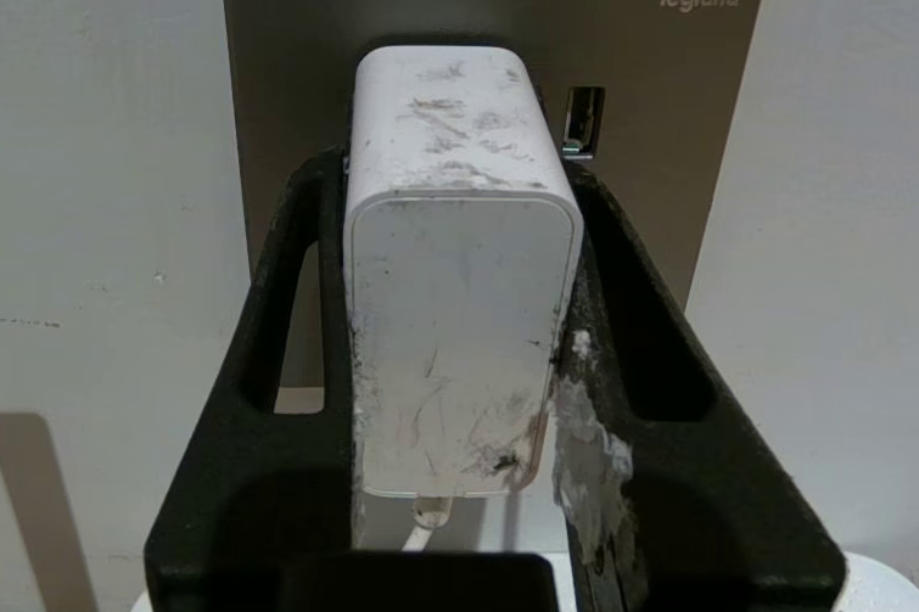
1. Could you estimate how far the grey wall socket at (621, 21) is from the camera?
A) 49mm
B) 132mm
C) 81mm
B) 132mm
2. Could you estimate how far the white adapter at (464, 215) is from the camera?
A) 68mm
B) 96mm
B) 96mm
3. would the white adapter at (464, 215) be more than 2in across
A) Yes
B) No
B) No
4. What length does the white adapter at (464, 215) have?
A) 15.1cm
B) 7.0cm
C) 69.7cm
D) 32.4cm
B) 7.0cm
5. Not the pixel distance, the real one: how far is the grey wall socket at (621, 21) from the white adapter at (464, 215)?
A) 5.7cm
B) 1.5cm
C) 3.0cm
A) 5.7cm
